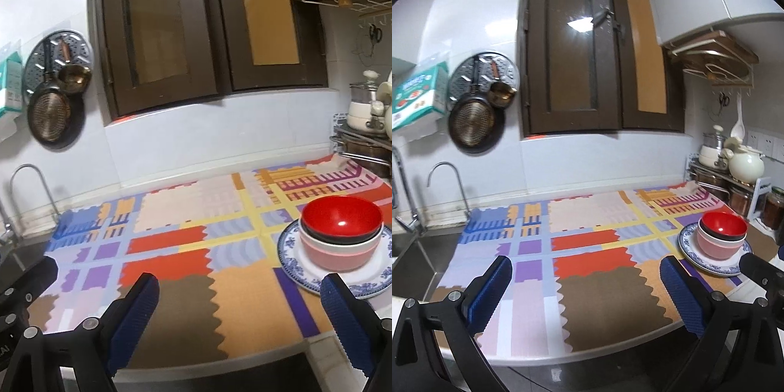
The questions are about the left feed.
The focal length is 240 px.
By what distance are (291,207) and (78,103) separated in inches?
25.53

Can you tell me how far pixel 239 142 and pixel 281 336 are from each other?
1.871 ft

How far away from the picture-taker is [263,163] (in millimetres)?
707

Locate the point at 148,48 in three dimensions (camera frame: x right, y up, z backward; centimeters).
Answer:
(-16.4, 44.5, -61.1)

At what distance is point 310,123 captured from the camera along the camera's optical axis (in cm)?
66.9

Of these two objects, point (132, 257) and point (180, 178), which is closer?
point (132, 257)

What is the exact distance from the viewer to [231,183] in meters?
0.673

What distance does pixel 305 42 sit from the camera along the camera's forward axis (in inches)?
24.01

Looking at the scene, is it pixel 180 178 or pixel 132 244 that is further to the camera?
pixel 180 178

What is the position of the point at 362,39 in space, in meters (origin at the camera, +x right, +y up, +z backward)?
(0.478, 0.504, -0.471)

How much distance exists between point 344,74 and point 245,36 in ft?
1.135

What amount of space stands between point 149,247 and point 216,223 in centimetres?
15.6

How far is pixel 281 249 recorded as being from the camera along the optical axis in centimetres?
34.9

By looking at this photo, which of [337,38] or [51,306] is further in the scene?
[337,38]

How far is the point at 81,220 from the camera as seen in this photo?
0.686 m

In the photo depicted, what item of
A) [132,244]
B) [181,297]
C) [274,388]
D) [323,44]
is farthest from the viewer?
[323,44]

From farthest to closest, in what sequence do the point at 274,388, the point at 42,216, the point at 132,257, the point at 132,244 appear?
1. the point at 42,216
2. the point at 132,244
3. the point at 132,257
4. the point at 274,388

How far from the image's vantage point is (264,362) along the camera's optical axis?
0.214 m

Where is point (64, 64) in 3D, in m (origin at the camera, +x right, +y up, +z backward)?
(-0.411, 0.388, -0.546)

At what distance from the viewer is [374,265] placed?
0.870 feet

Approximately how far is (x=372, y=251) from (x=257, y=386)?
0.224m

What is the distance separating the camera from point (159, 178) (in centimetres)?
72.9

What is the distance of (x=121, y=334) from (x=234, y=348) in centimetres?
22.7
